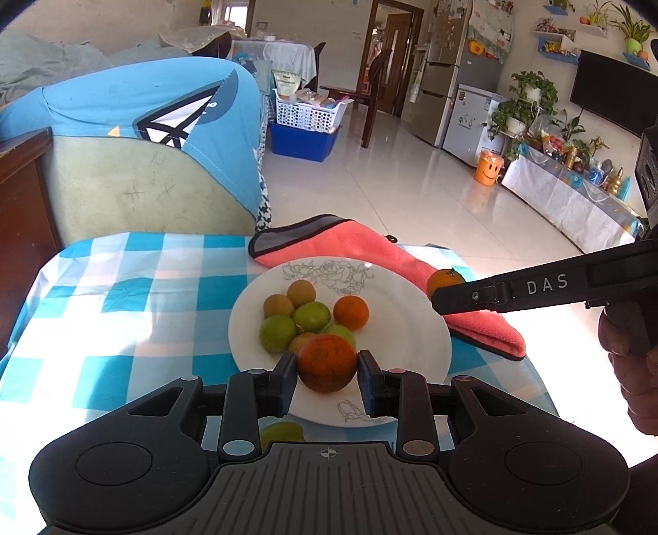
[request] As seen in the photo, which lies farther from the camera: point (209, 53) or point (461, 169)?
[reply] Point (461, 169), it's more distant.
[request] Can you tell how far point (551, 235) is from the camera?
[reply] Approximately 160 cm.
[request] How far is point (209, 53) located from point (466, 160)?
[reply] The distance is about 224 cm.
[request] Need the closer of point (466, 160) and point (362, 101) to the camera.
[reply] It's point (362, 101).
[request] Say which is more distant from the camera: point (574, 147) or point (253, 427).
[reply] That would be point (574, 147).
